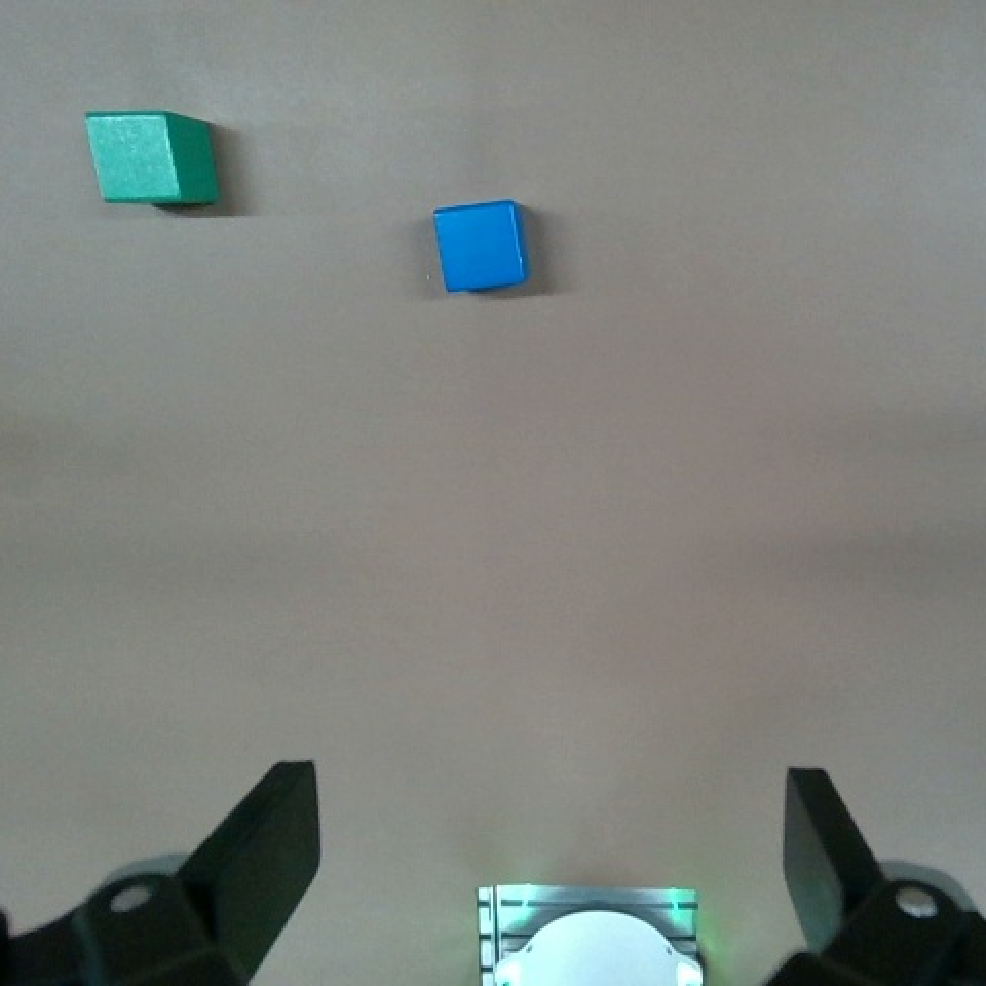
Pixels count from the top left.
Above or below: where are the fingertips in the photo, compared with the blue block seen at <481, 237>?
Below
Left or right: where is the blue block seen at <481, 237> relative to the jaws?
Left
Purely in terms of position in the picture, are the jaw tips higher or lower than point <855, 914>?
Higher
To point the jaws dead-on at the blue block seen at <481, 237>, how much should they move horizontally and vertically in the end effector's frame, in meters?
Left by 0.061 metres / up by 0.173 metres
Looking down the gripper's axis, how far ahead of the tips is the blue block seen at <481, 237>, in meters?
0.312 metres
